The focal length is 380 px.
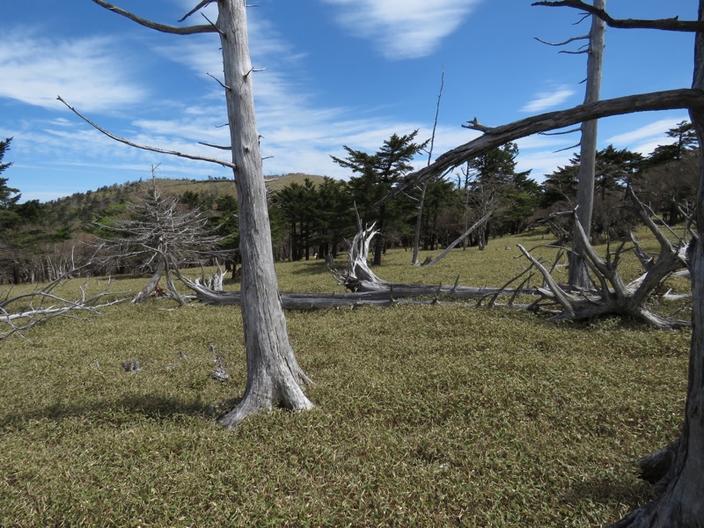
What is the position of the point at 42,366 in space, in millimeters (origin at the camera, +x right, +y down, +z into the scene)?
(-6673, 2212, 8219)

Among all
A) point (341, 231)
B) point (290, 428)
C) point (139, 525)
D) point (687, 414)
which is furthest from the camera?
point (341, 231)

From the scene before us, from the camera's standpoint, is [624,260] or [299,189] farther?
[299,189]

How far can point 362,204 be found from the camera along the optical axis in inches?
1193

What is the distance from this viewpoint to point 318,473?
4.09 m

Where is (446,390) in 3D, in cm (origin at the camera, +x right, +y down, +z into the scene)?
(145, 193, 583)

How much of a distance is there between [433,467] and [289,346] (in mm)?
2653

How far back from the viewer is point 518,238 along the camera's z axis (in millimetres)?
46875

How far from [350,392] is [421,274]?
15.9 meters

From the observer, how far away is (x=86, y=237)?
4216cm

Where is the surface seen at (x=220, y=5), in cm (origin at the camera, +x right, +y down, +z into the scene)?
(-178, -350, 516)

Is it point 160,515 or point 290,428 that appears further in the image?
point 290,428

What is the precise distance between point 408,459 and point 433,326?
17.8ft

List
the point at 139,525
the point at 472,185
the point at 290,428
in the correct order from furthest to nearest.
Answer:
the point at 472,185 > the point at 290,428 > the point at 139,525

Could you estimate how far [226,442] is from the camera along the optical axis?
4.71 meters

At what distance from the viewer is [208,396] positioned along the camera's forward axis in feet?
20.5

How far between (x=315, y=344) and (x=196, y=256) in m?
9.45

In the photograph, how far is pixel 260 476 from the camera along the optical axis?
4.00m

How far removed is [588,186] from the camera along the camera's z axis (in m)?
12.3

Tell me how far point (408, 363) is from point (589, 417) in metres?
3.02

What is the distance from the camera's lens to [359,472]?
4051 millimetres

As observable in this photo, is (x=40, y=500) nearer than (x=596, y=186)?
Yes

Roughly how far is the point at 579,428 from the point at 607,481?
1.01 meters
